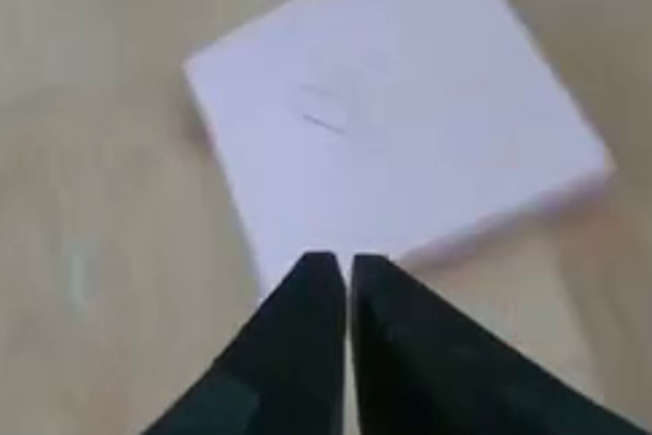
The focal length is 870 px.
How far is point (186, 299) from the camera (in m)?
0.20
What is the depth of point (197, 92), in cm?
21.6
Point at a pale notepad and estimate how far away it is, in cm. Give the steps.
Position in the image: (401, 127)
Edges: (239, 212), (531, 41)
Size in the image = sqrt((531 - 239)^2 + (212 - 41)^2) = 338 px
Actual size ≈ 7.4 cm
Depth = focal length * actual size / size in the image = 870 * 7.4 / 338 = 19.0 cm
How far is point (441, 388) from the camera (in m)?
0.07
